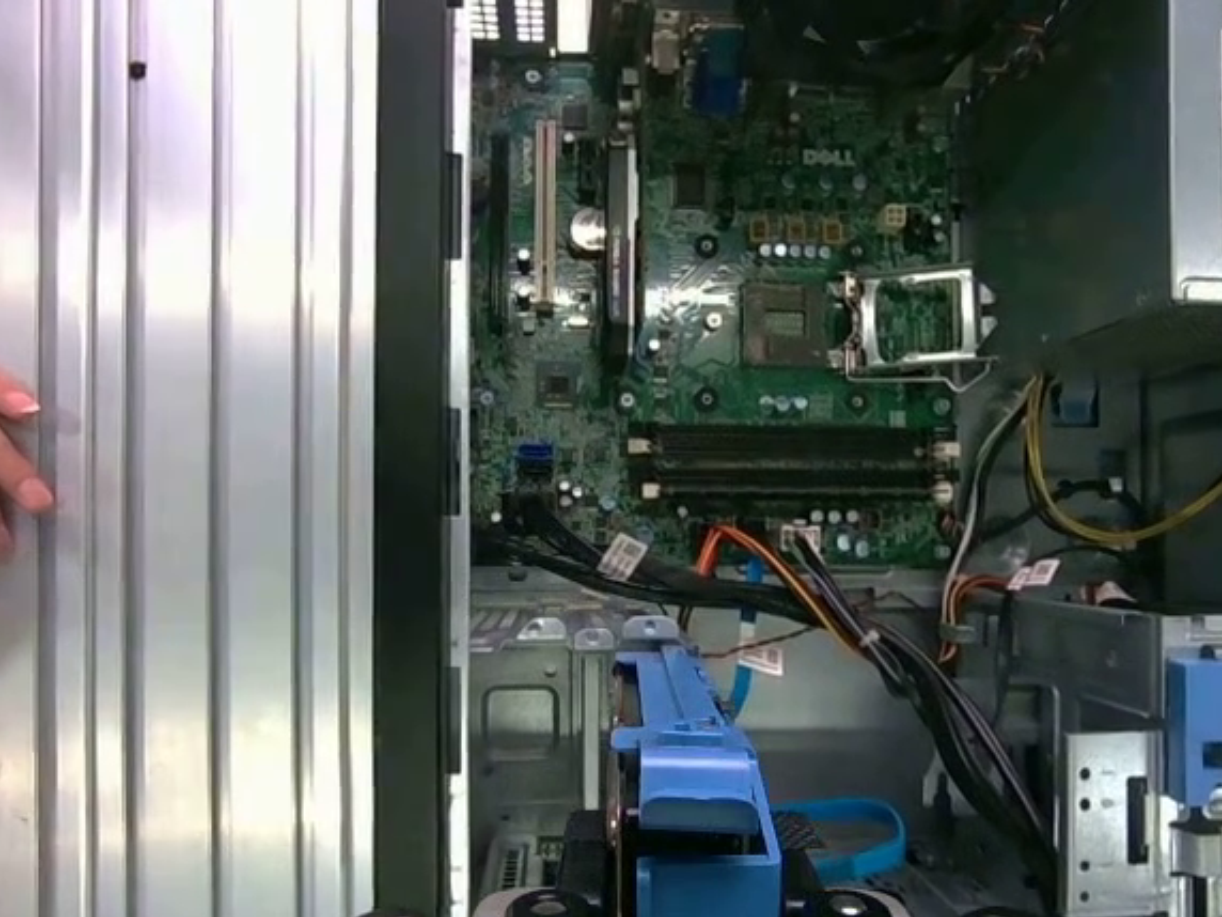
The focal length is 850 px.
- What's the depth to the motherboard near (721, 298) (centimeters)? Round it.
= 41
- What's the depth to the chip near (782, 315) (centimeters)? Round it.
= 42
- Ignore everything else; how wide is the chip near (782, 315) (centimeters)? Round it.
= 4
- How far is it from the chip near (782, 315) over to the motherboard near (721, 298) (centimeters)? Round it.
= 3
